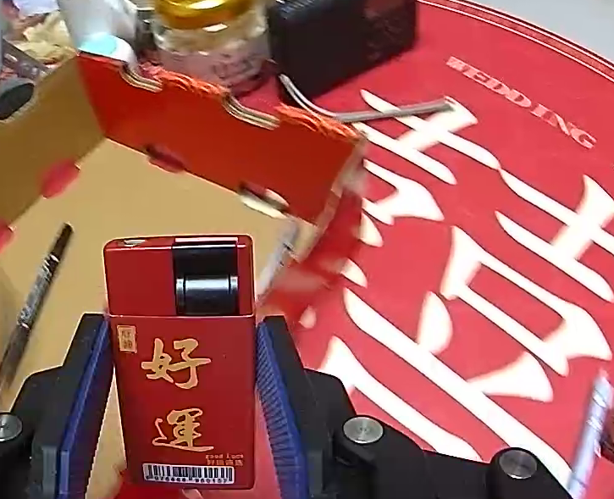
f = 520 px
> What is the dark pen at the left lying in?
The open cardboard box.
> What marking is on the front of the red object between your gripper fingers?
It has large gold Chinese characters, with a barcode along the bottom.
> At what distance from the camera does the red box at (185, 363) appear? Round it.
0.12 m.
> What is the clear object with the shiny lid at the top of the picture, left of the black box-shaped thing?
It is a clear jar with a gold-coloured lid.
